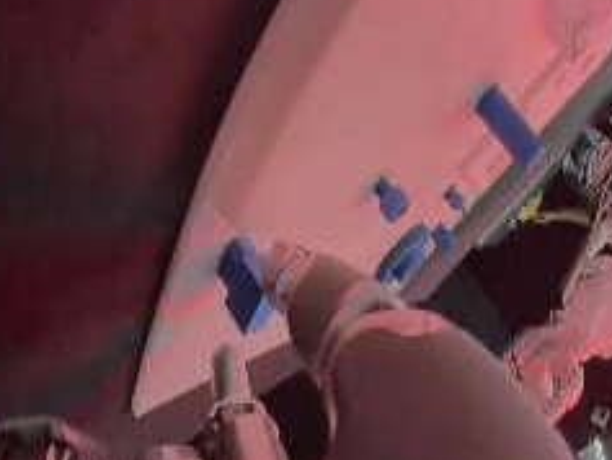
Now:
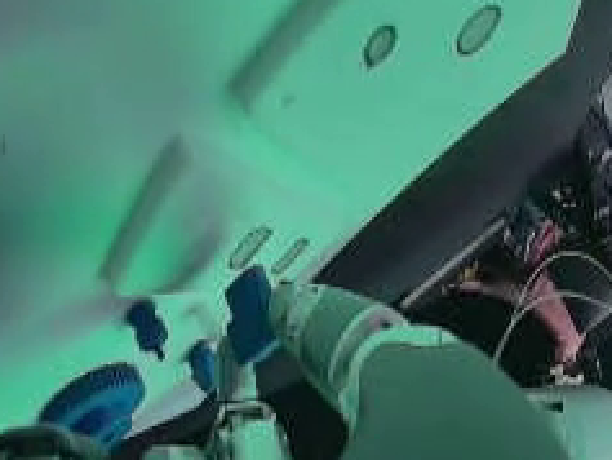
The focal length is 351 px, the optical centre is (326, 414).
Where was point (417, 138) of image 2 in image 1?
[553, 108]
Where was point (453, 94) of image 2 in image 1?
[570, 86]
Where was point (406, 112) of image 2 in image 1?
[555, 98]
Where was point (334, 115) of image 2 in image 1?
[539, 105]
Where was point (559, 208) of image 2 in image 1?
out of view
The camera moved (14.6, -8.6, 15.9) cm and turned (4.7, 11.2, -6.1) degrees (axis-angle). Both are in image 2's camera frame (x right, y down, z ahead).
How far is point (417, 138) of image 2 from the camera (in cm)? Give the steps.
Same point in image 1: (553, 108)
Lens distortion: too large to triangulate
Depth ≈ 15.1 cm
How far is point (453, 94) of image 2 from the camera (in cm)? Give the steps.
Same point in image 1: (570, 86)
Lens distortion: too large to triangulate
Depth ≈ 13.1 cm
